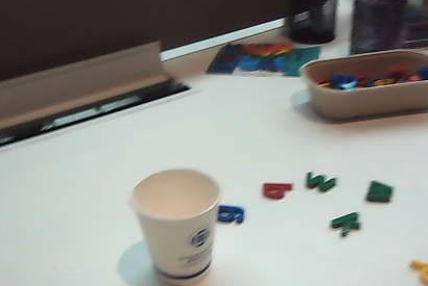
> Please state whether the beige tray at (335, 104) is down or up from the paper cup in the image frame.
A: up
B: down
A
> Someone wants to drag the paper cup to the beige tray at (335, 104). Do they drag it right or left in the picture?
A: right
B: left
A
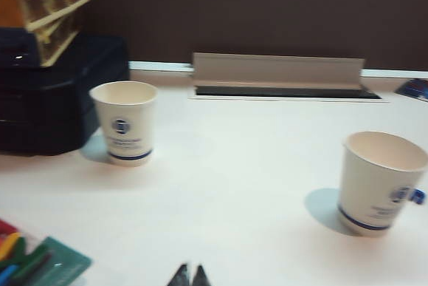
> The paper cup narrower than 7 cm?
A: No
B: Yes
B
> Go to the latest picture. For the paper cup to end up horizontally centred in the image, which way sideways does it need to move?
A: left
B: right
B
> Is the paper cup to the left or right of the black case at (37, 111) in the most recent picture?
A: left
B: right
B
